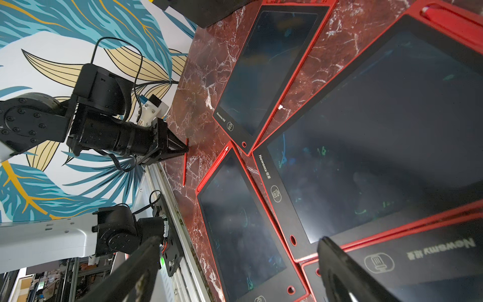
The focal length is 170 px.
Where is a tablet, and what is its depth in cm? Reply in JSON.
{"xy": [373, 159], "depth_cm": 15.3}
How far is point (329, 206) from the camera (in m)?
0.173
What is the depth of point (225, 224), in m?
0.284
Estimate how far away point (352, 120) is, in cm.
16.9
